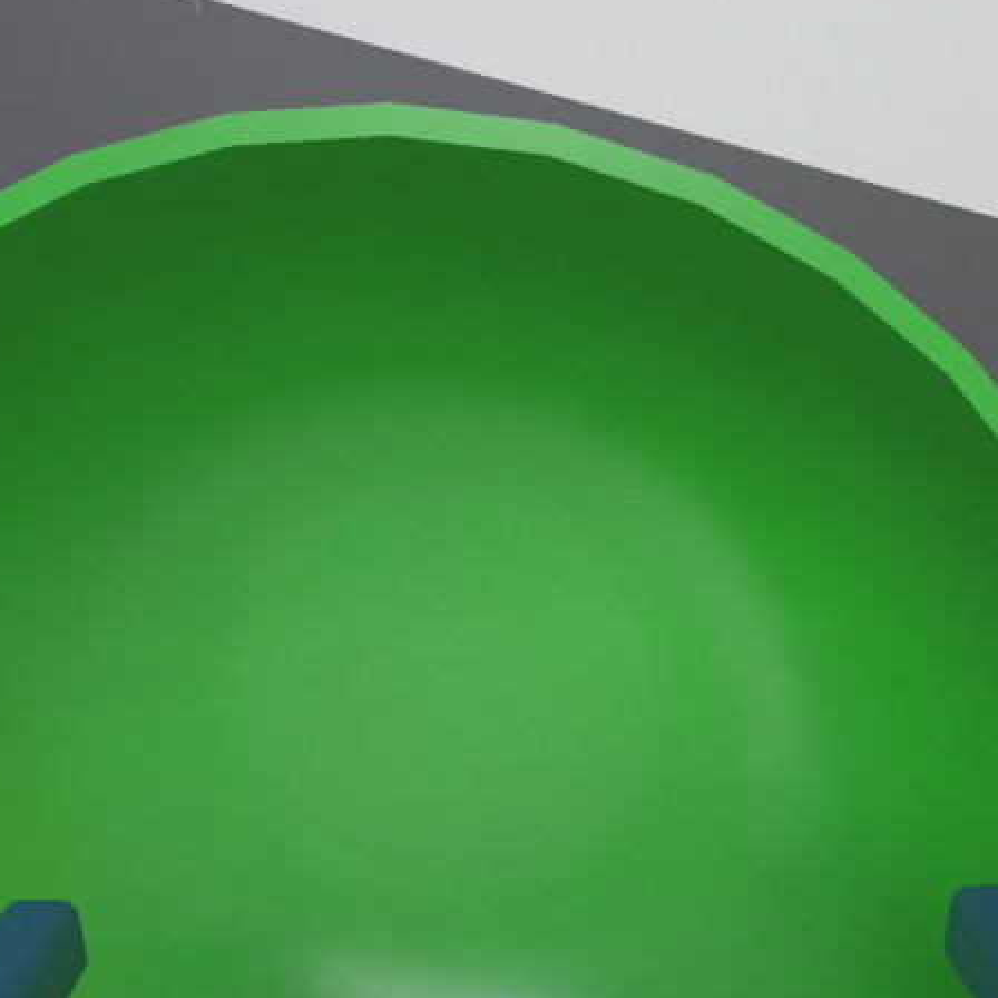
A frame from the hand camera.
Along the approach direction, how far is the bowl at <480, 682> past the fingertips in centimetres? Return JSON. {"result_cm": 7.5}
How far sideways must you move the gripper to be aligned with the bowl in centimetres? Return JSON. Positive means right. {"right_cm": -0.6}
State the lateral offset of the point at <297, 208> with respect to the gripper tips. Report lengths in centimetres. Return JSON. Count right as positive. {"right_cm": -2.7}
